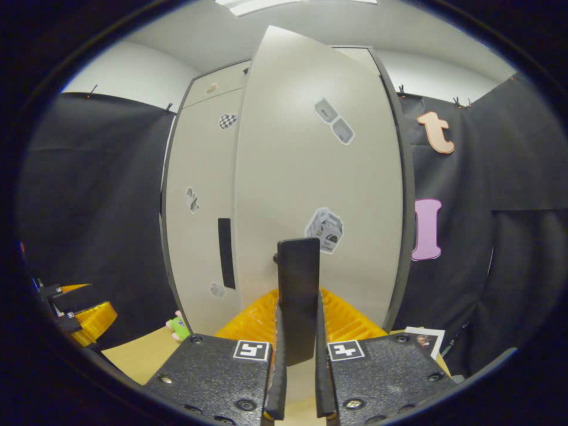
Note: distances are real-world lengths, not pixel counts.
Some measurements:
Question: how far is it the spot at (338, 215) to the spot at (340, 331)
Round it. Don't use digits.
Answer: nine inches

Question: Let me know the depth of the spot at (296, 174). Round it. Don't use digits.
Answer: twelve inches

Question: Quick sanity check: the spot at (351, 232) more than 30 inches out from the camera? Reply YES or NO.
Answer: NO

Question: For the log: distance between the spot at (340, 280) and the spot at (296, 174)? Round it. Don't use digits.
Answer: eight inches

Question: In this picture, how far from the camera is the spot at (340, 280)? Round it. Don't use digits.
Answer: eleven inches

